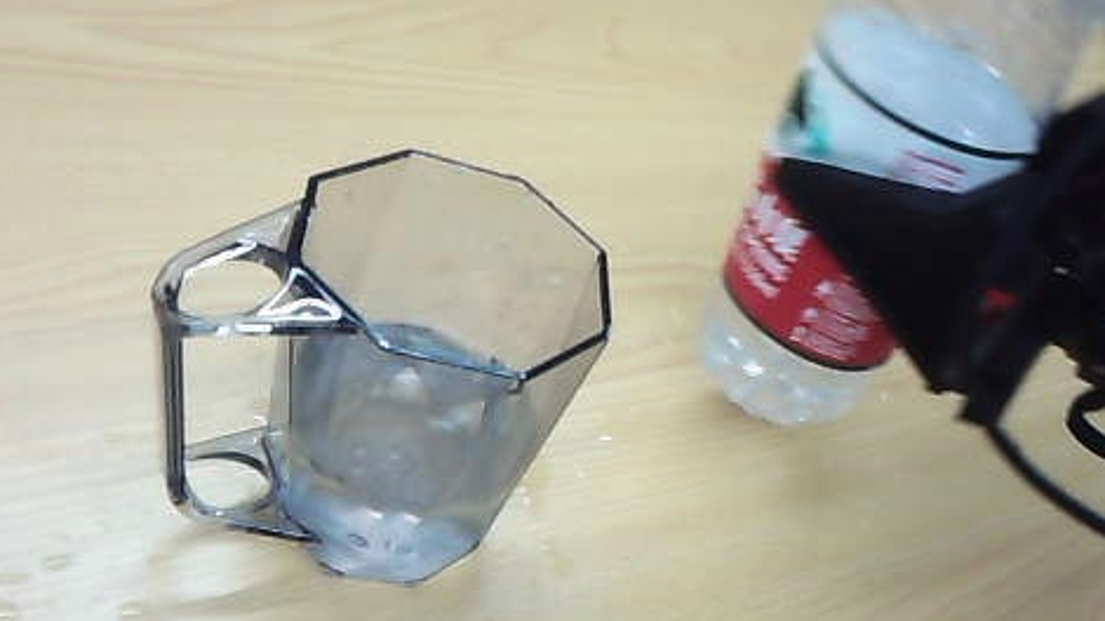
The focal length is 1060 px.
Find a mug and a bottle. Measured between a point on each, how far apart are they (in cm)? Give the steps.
Mug: at (433, 318), depth ≈ 31.6 cm
Bottle: at (946, 43), depth ≈ 29.6 cm
Difference in the image plane ≈ 16.4 cm
Depth difference = 31.6 - 29.6 = 2.0 cm
Total distance = sqrt(difference in the image plane^2 + depth difference^2) = sqrt(16.4^2 + 2.0^2) = 16.5 cm
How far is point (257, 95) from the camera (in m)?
0.460
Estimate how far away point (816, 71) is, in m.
0.322
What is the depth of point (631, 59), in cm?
61.1
